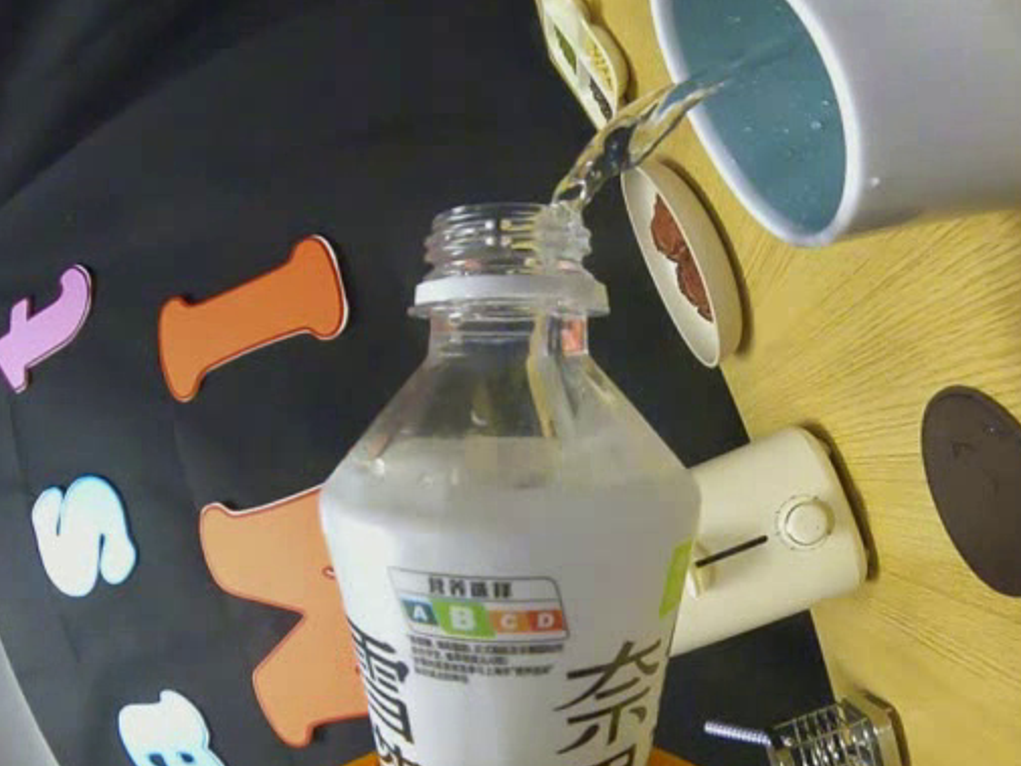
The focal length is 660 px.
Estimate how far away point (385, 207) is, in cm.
74.3
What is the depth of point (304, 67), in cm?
77.3
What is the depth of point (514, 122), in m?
0.707
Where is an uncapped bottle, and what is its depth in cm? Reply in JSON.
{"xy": [508, 615], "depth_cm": 8.2}
